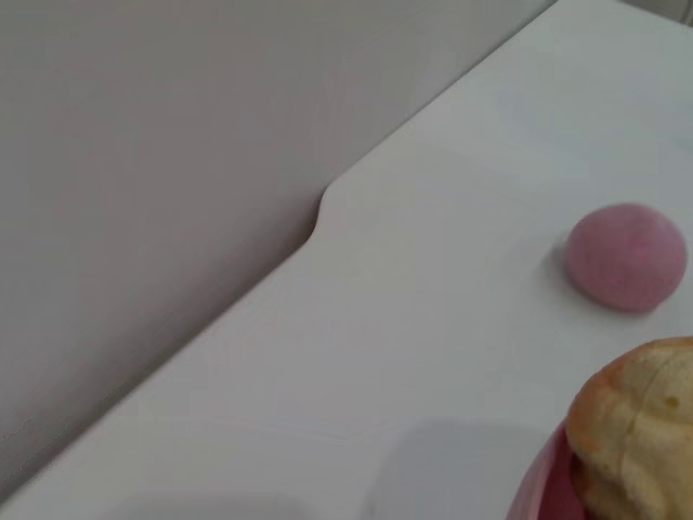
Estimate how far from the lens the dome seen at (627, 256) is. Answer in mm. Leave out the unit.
373
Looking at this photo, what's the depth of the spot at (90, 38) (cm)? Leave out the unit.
26.0
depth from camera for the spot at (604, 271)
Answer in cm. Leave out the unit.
38.1
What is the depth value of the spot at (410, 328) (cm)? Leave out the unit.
38.5
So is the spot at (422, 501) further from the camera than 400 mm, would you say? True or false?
false
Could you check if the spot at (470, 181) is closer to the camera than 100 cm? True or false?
true
